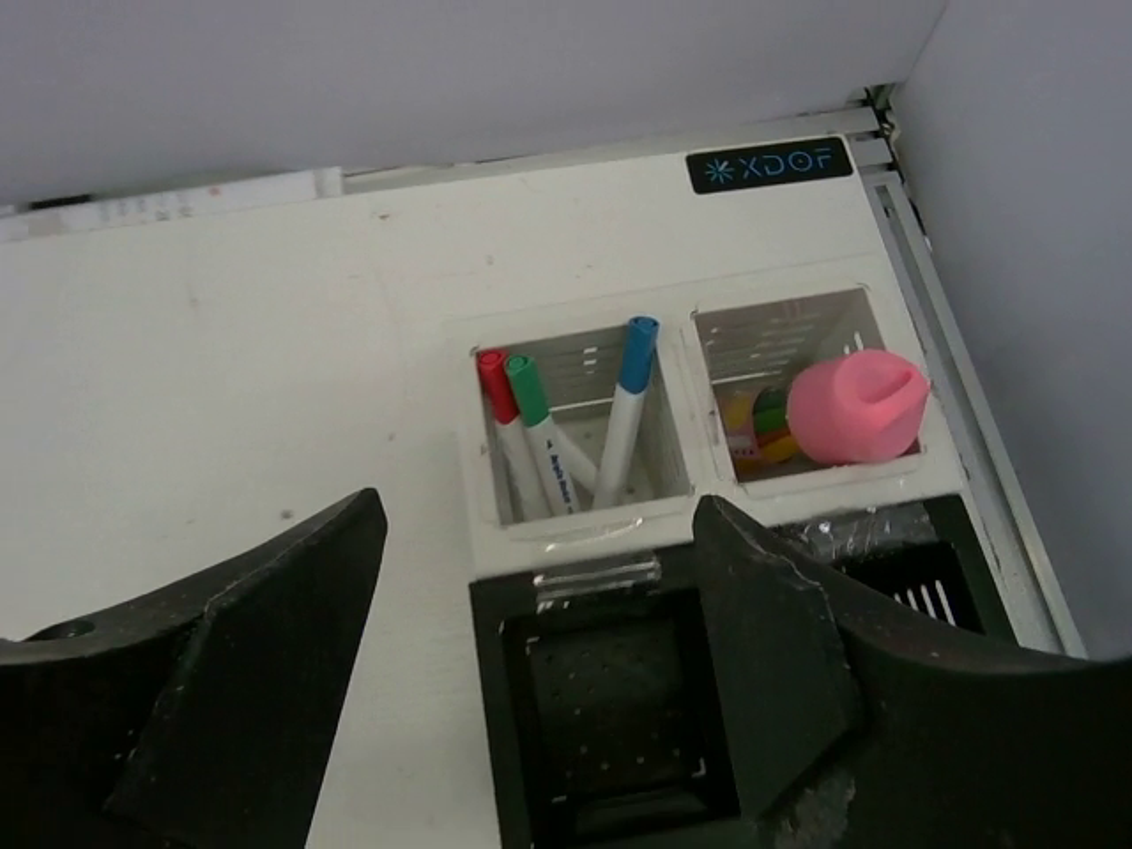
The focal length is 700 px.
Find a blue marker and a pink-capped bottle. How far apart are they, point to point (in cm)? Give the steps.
Blue marker: pixel (634, 375), depth ≈ 28.2 cm
Pink-capped bottle: pixel (855, 407), depth ≈ 24.6 cm
Gap in the image plane ≈ 7.7 cm
Depth gap = 28.2 - 24.6 = 3.6 cm
Total distance = sqrt(gap in the image plane^2 + depth gap^2) = sqrt(7.7^2 + 3.6^2) = 8.5 cm
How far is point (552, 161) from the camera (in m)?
0.495
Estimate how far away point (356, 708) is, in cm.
36.0
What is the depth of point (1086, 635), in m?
0.387
